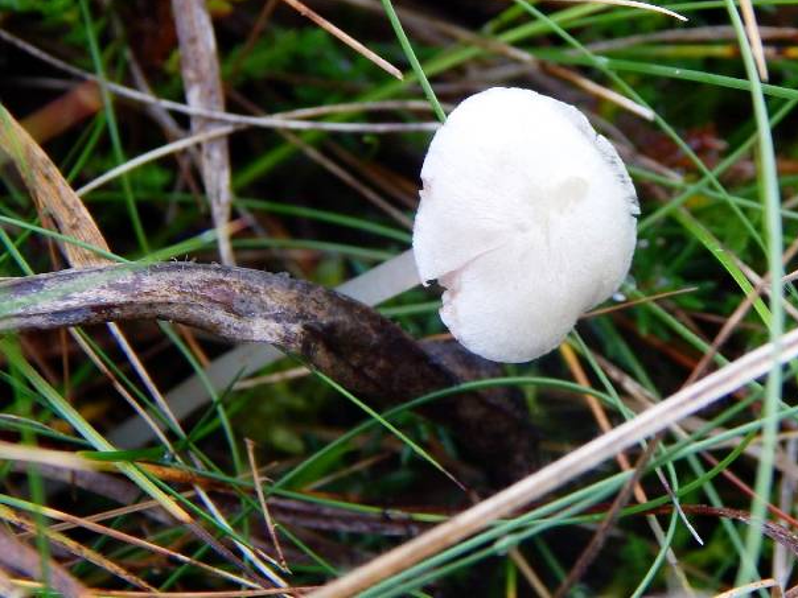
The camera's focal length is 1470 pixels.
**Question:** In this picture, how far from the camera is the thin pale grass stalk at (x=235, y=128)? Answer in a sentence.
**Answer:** The thin pale grass stalk at (x=235, y=128) is at a depth of 133 millimeters.

